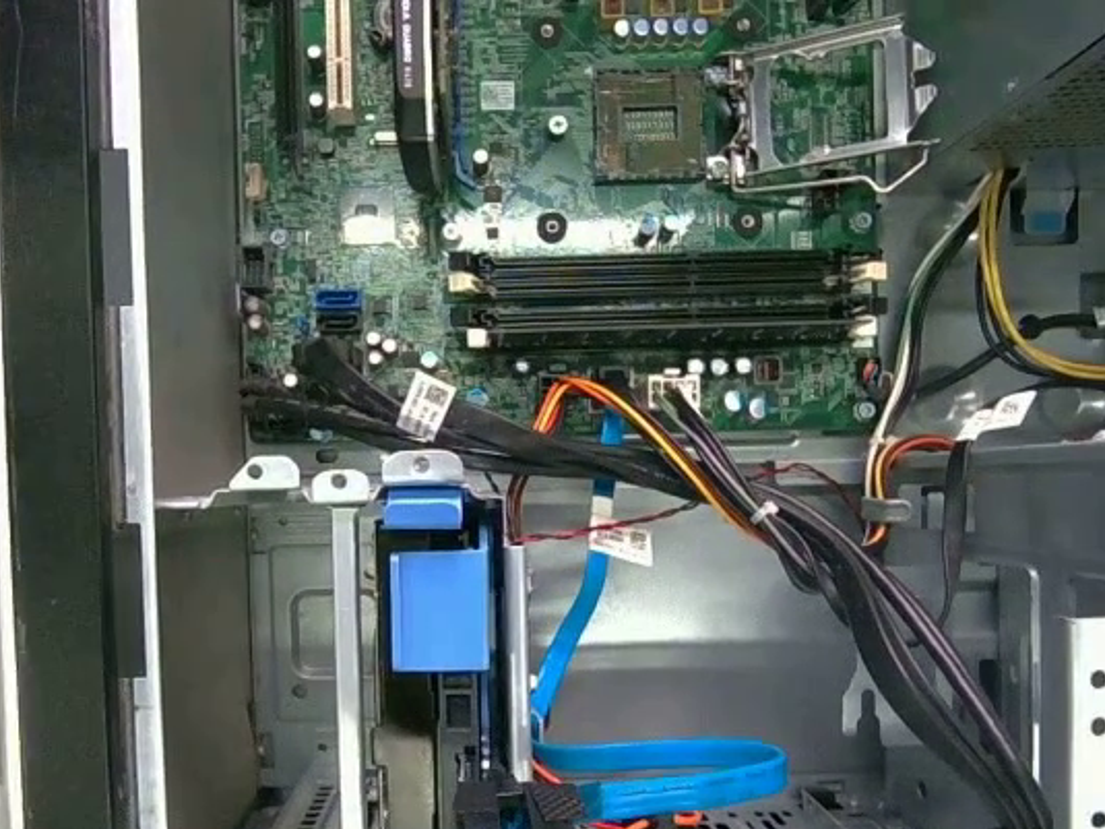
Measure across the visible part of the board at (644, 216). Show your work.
Real size ≈ 24.3 cm
Endpoints: (242, 216), (876, 216)
Size in pixels = 876 − 242 = 634 px
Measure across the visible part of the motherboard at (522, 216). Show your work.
Real size ≈ 24.3 cm
Endpoints: (242, 216), (876, 216)
Size in pixels = 876 − 242 = 634 px
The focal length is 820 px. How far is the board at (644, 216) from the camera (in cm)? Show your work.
Distance = focal length × real size / size in pixels = 820 × 24.3 / 634 = 31.4 cm
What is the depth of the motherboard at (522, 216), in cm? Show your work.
Distance = focal length × real size / size in pixels = 820 × 24.3 / 634 = 31.4 cm
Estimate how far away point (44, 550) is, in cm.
16.2
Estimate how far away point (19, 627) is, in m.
0.163
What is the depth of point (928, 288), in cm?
30.8
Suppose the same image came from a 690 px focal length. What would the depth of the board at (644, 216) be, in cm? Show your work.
Distance = focal length × real size / size in pixels = 690 × 24.3 / 634 = 26.4 cm
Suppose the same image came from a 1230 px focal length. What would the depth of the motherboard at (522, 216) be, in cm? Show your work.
Distance = focal length × real size / size in pixels = 1230 × 24.3 / 634 = 47.1 cm
